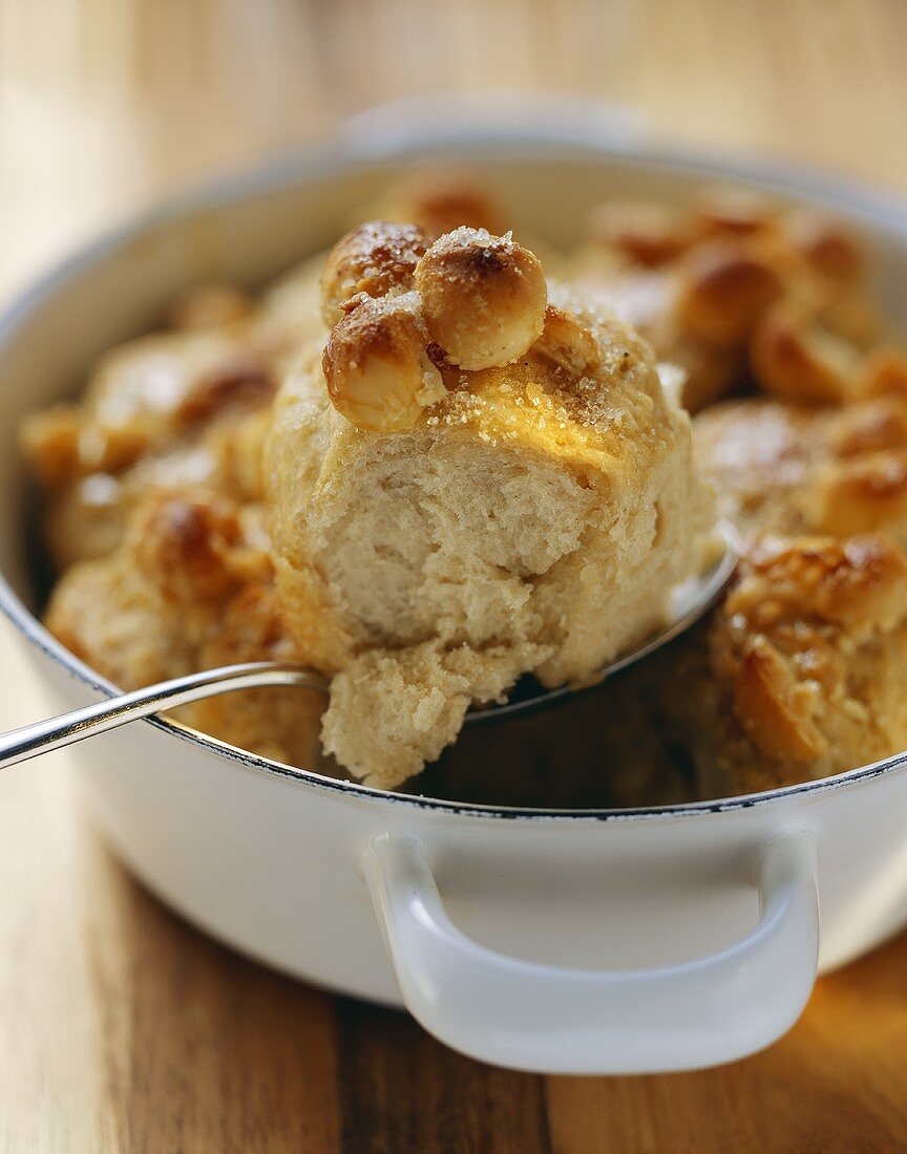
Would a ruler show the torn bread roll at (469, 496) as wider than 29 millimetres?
yes
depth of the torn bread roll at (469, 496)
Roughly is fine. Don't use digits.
two hundred eighty-nine millimetres
